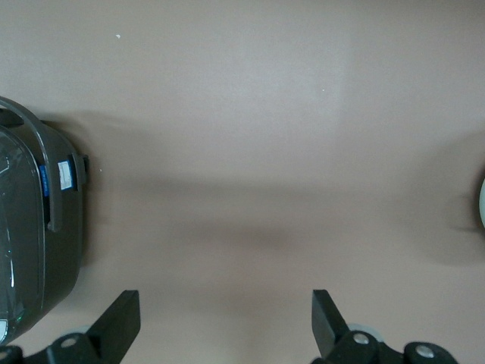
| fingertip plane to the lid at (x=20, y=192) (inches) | 9.8 |
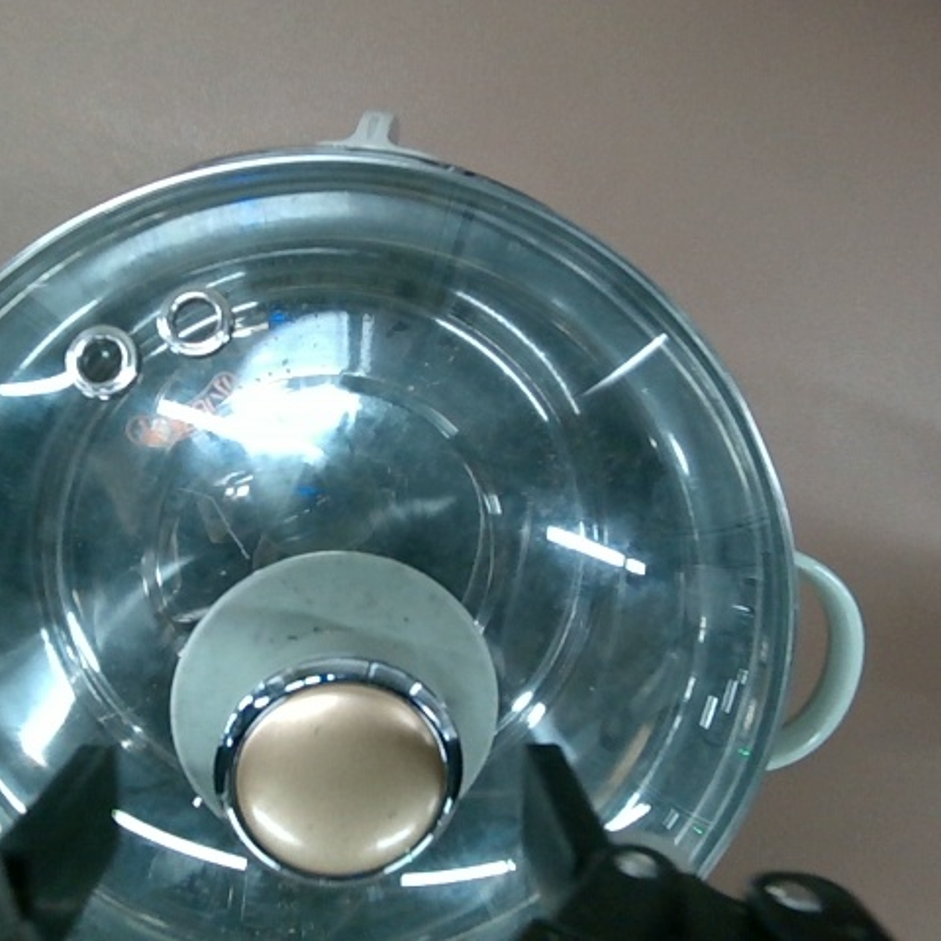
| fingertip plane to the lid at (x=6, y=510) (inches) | 1.4 |
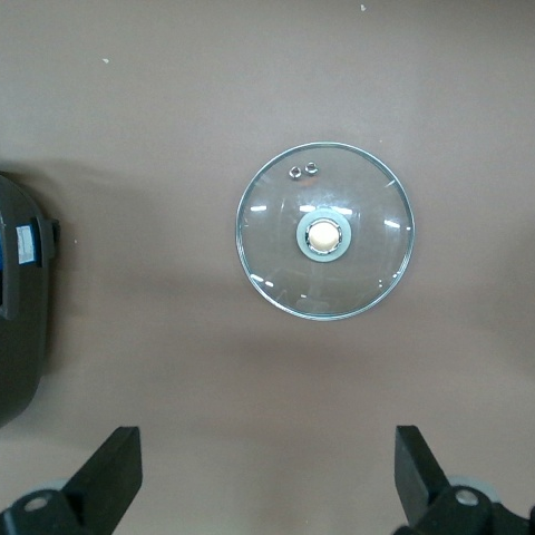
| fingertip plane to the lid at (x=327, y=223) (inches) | 16.2 |
